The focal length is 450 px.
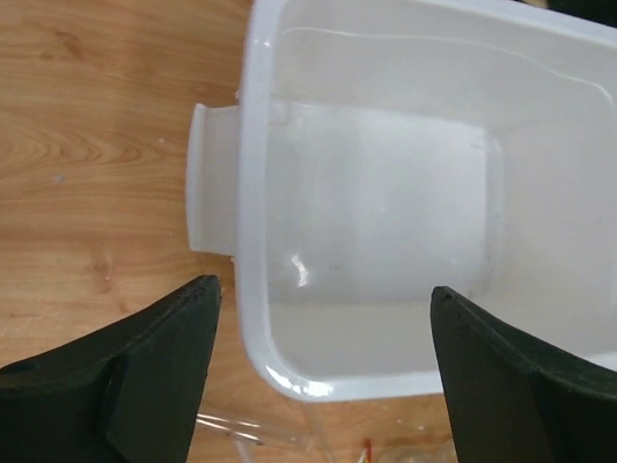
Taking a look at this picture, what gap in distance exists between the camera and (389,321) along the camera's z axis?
0.428 meters

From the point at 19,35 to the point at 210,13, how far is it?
14.7cm

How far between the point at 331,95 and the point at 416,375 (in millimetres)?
260

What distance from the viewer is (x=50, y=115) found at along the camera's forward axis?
0.355m

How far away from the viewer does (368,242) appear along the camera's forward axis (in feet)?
1.427

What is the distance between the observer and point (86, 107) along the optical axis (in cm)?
36.3

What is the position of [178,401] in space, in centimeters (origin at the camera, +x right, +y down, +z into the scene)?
(-3.2, 4.2, 11.2)

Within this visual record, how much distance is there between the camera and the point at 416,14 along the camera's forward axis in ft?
0.873

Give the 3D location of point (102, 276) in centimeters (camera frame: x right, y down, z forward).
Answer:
(-16.4, 3.6, 36.4)

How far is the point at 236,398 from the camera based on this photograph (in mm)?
394

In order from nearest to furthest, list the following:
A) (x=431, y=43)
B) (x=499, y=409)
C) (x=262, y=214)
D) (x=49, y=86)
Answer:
(x=499, y=409) → (x=262, y=214) → (x=431, y=43) → (x=49, y=86)

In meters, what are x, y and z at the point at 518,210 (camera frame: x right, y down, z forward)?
(0.220, -0.022, 0.465)

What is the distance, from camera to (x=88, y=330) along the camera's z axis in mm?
360

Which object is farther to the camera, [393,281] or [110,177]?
[393,281]

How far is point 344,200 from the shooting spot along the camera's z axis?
42.8 cm

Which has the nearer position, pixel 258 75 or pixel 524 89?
pixel 258 75

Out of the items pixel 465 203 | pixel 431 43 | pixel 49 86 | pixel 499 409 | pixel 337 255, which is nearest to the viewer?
pixel 499 409

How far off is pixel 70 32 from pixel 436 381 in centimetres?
37.0

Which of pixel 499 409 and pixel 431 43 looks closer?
pixel 499 409

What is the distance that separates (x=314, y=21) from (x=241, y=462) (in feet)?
1.167

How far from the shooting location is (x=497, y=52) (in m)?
0.310

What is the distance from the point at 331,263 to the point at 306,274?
1.06 inches

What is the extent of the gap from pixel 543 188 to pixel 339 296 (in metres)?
0.224
